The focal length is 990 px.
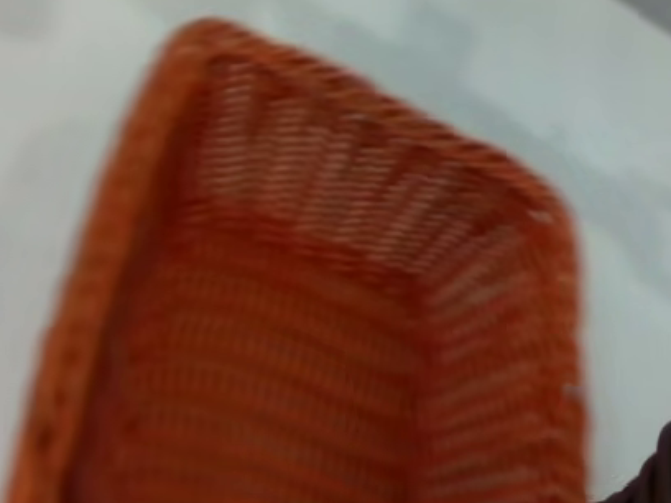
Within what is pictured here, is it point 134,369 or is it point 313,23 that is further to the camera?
point 313,23

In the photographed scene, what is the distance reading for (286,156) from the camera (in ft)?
1.423

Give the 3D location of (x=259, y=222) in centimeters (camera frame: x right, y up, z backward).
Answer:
(-3.5, 1.3, -45.7)

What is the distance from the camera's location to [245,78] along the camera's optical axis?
405mm

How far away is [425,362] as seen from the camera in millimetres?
463

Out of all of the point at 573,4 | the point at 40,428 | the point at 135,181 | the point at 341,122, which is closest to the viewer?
the point at 40,428

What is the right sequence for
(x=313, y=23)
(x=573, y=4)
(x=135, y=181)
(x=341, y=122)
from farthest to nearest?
(x=573, y=4)
(x=313, y=23)
(x=341, y=122)
(x=135, y=181)

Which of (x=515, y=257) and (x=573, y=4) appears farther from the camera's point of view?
(x=573, y=4)

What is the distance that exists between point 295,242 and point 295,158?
48 millimetres

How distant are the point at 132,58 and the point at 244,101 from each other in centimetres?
10.8

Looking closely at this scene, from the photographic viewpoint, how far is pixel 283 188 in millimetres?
446

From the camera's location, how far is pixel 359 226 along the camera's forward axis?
0.462m

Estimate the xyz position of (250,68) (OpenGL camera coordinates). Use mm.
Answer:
(-34, 73, -402)

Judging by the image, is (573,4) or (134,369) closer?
(134,369)

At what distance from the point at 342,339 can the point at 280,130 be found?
0.100 m

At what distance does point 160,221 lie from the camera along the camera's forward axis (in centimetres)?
42.5

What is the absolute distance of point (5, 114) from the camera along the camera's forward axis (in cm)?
43.9

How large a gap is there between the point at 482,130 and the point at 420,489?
0.849 ft

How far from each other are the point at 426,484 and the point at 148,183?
0.171 meters

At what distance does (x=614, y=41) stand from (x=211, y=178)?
1.381 ft

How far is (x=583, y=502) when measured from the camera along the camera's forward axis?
0.376 metres

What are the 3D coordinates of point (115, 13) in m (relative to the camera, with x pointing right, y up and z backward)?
(-0.109, 0.118, -0.505)

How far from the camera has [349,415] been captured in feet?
1.421
